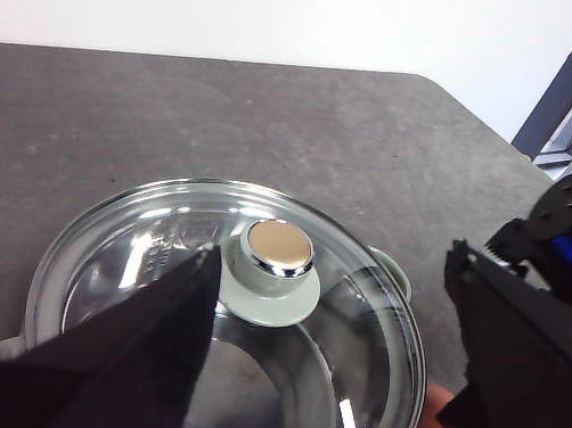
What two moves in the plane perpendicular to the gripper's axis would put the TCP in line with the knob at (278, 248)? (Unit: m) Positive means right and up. -0.033, -0.082
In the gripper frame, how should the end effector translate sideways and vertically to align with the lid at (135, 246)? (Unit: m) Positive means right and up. -0.138, -0.112
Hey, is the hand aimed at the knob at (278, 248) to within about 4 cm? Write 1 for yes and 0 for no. 0
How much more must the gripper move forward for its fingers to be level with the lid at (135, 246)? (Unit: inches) 7.8
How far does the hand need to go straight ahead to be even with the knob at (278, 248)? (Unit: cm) 14.3
